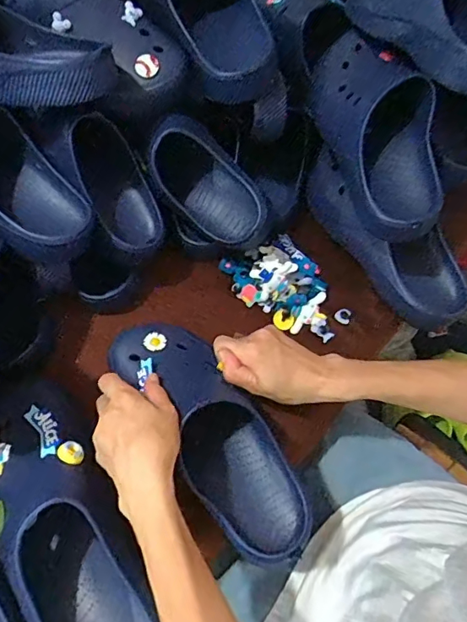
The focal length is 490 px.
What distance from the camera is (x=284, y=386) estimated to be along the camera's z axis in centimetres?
49.2

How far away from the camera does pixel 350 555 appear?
544 millimetres

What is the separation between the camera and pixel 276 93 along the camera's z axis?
21.90 inches

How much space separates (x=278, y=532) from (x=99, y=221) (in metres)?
0.371

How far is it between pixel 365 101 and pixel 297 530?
46.7 centimetres

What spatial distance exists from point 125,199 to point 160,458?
1.092ft

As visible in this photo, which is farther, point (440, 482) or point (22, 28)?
point (440, 482)

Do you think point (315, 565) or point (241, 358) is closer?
point (241, 358)

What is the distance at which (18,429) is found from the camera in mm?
478

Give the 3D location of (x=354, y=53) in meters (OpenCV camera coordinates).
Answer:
(0.147, -0.314, 0.581)

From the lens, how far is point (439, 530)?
0.520m

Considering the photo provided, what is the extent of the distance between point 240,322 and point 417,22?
1.286 feet

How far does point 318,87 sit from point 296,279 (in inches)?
9.52

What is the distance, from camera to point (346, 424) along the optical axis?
0.673m

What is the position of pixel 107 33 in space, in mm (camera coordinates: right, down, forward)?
(-139, -306, 520)

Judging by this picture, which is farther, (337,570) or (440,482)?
(440,482)

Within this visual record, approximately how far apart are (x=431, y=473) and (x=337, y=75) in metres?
0.508

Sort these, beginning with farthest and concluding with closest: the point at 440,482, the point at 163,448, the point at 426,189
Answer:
the point at 440,482 > the point at 426,189 > the point at 163,448

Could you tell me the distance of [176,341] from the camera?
54.0 centimetres

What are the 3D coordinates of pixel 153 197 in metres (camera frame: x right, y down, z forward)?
(-0.100, -0.142, 0.600)

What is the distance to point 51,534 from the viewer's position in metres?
0.486

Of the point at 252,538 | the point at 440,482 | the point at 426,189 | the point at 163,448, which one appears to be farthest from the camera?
the point at 440,482

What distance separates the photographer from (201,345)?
545 mm
